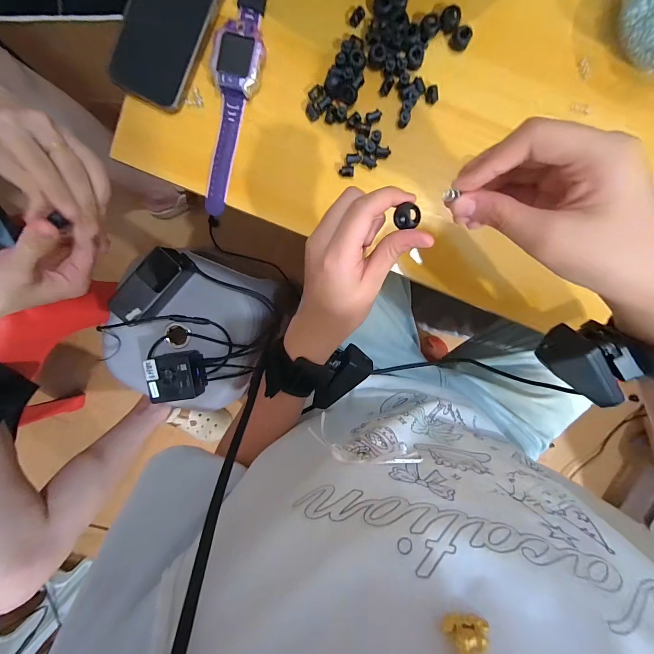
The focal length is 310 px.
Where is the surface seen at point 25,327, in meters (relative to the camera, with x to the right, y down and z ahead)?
(-0.564, 0.001, 0.574)

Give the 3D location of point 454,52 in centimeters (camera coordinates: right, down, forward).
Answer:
(11.8, -25.4, 28.3)

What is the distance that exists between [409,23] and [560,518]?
40.0cm

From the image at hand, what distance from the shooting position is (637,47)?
0.858 feet

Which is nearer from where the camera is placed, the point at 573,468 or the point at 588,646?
the point at 588,646

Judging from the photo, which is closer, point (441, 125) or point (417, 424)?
point (417, 424)

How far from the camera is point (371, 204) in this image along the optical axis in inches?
7.63

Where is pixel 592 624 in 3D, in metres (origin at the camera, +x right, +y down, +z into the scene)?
(0.102, 0.114, 0.118)

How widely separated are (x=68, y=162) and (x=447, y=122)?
33.8 cm

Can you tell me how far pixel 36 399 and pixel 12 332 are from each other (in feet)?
1.020

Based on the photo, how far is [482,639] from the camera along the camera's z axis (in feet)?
0.370

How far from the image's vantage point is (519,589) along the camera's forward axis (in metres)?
0.129

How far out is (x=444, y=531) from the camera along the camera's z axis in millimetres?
150

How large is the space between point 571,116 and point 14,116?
18.63 inches

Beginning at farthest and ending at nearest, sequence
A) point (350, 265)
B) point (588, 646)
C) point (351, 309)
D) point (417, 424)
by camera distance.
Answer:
point (417, 424) > point (351, 309) > point (350, 265) > point (588, 646)

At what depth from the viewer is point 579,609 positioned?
4.81 inches

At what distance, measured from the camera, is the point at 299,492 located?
0.173m

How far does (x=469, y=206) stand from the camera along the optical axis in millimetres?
181

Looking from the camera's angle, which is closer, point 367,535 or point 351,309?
point 367,535

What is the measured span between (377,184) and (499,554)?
29.4 centimetres

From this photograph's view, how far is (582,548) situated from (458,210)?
0.635 feet

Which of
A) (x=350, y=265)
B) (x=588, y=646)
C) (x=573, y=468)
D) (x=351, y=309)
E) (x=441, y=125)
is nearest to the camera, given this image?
(x=588, y=646)

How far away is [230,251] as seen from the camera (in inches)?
29.76
